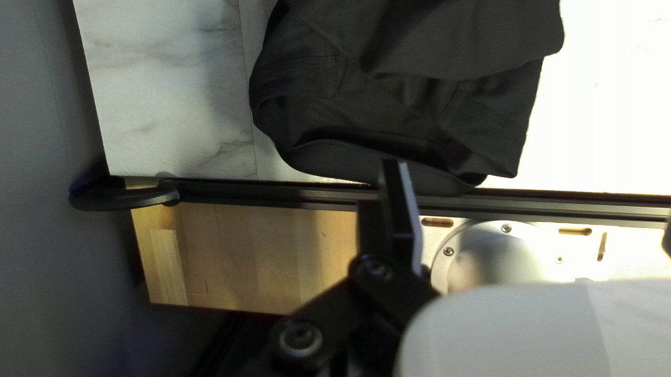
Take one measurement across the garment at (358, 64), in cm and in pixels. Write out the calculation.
True span ≈ 21.1 cm
Endpoints: (256, 64), (541, 64)
Span in pixels = 541 − 256 = 285 px
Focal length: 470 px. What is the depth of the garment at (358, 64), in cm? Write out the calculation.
Distance from the camera = focal length × true span ÷ span in pixels = 470 × 21.1 ÷ 285 = 34.8 cm
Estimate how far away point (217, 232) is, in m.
0.498
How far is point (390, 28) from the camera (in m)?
0.345
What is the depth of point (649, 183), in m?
0.391
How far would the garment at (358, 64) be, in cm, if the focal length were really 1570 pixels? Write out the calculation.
Distance from the camera = focal length × true span ÷ span in pixels = 1570 × 21.1 ÷ 285 = 116.2 cm
